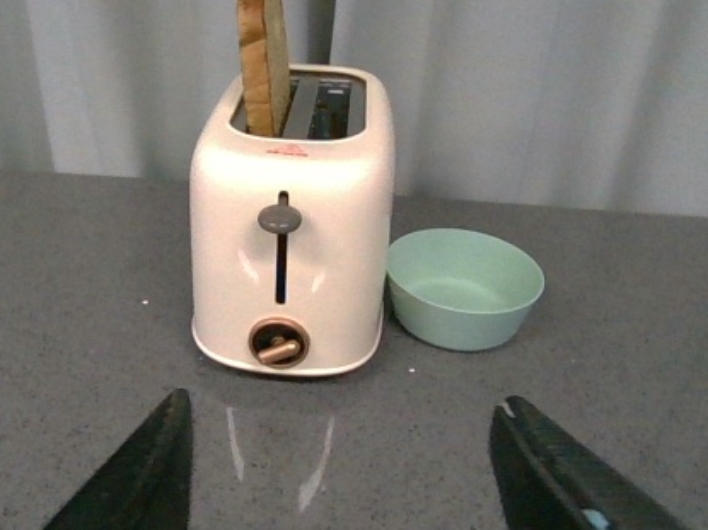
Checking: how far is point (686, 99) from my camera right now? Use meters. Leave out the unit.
0.686
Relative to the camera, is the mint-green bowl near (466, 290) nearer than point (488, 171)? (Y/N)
Y
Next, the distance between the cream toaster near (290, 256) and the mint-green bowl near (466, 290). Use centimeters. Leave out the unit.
22.0
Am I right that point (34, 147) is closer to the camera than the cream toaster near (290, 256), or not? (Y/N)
N
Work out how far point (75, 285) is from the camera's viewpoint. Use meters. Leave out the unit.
0.550
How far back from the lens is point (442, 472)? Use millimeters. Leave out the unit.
411
